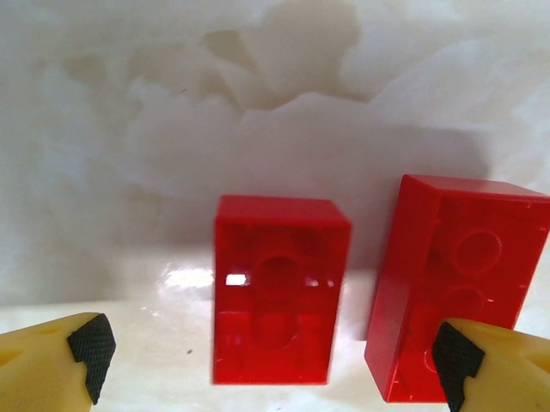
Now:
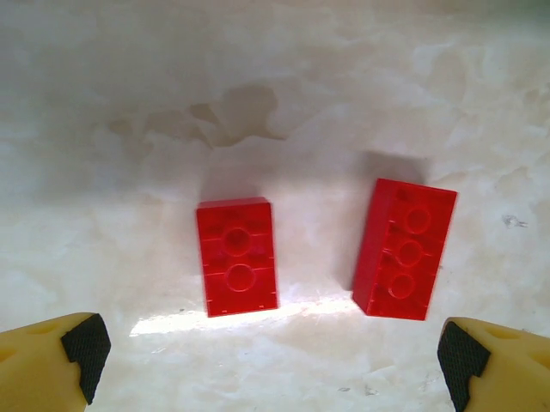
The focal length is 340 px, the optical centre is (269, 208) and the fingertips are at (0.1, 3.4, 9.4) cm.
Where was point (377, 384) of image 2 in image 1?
out of view
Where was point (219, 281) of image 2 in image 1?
[238, 333]
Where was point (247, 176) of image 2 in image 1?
[299, 161]
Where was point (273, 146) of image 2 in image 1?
[346, 111]
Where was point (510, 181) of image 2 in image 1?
out of view
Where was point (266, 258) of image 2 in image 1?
[323, 306]
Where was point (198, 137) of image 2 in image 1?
[220, 92]
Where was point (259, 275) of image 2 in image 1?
[302, 330]
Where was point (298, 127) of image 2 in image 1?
[393, 79]
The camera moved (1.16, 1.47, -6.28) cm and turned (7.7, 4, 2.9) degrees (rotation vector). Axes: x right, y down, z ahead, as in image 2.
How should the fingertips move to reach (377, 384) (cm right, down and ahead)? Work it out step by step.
Same point in image 1: out of view, so can't triangulate
Estimated depth ≈ 19.2 cm
Right of the camera = (x − centre x) × depth ÷ focal length = (377 − 269) × 19.2 ÷ 340 = 6.1 cm
Down from the camera = (y − centre y) × depth ÷ focal length = (384 − 208) × 19.2 ÷ 340 = 9.9 cm
Offset = (right, down, depth) − fingertips = (6.1, 9.9, 19.2) − (0.1, 3.4, 9.4) = (6.0, 6.5, 9.8) cm
Between the fingers? no
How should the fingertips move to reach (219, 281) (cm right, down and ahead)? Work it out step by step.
Same point in image 1: (238, 333)
Lens distortion: small
With the camera's turn undone = (238, 333) rotated by (-7.7, -4, -2.9) degrees = (219, 391)
Parallax in y = 391 − 281 = 110 px
Pixels from centre = 391 − 208 = 183 px
Depth = (focal length × move down − pixels from centre × move ahead) ÷ parallax = (340 × 1.47 − 183 × (-6.28)) ÷ 110 = (499.8 − (-1149.24)) ÷ 110 = 1649.04 ÷ 110 = 15.0 cm
Right of the camera = (x − centre x) × depth ÷ focal length = (219 − 269) × 15.0 ÷ 340 = -2.2 cm
Down from the camera = (y − centre y) × depth ÷ focal length = (281 − 208) × 15.0 ÷ 340 = 3.2 cm
Offset = (right, down, depth) − fingertips = (-2.2, 3.2, 15.0) − (0.1, 3.4, 9.4) = (-2.3, -0.2, 5.6) cm
Between the fingers? no
